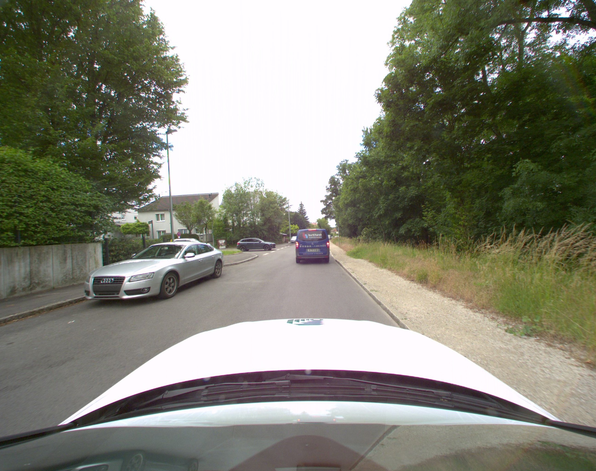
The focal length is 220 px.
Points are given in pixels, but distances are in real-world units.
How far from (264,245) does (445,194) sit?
18232 mm

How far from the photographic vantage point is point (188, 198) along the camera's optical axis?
41272 millimetres

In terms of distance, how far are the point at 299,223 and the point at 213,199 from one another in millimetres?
30714

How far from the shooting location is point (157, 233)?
36791mm

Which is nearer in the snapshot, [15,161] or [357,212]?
[15,161]

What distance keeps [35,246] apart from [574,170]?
1718 centimetres

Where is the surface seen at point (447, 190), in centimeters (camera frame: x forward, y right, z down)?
(958, 624, -184)

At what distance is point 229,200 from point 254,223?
17.4ft

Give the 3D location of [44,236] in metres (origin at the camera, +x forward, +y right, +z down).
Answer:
(6.18, -7.14, 0.08)

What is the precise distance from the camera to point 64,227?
6.70 metres

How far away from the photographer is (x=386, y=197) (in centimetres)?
1888

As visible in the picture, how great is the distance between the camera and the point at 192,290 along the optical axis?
21.1 feet

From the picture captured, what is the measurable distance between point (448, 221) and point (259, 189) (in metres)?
31.4

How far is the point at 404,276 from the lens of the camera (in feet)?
23.2

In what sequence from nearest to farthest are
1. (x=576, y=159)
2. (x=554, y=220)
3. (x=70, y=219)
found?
1. (x=70, y=219)
2. (x=576, y=159)
3. (x=554, y=220)

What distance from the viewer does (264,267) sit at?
35.8 feet

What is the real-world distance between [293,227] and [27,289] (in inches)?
2210

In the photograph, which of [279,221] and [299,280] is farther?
[279,221]

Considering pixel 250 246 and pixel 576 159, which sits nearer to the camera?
pixel 576 159

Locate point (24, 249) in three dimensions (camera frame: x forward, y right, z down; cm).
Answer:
(571, -712, 39)

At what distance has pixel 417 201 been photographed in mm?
16831

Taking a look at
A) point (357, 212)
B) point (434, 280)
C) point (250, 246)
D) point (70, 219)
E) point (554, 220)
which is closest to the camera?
point (434, 280)

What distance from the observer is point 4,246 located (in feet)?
18.1
